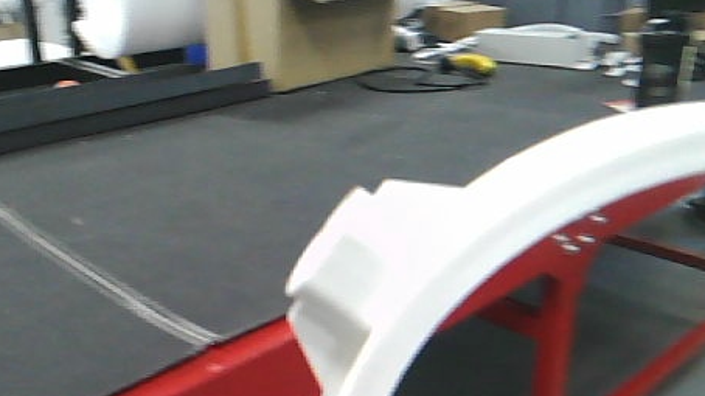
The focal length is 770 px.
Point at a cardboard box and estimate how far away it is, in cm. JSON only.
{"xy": [472, 17], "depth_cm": 267.7}
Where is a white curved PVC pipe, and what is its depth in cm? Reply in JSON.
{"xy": [402, 250], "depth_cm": 10.2}
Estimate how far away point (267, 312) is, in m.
0.816
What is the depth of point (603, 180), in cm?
9.4
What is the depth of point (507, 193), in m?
0.097
